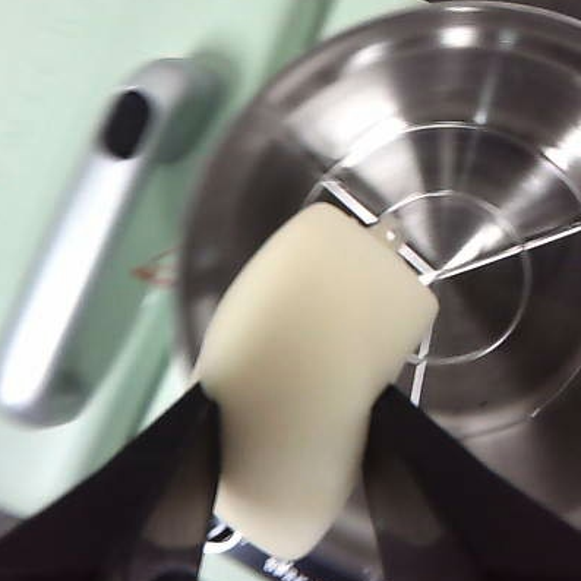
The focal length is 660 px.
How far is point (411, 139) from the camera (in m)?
0.22
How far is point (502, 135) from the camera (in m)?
0.21
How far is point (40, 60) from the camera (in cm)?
25.9
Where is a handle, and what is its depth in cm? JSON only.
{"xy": [47, 372], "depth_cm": 22.9}
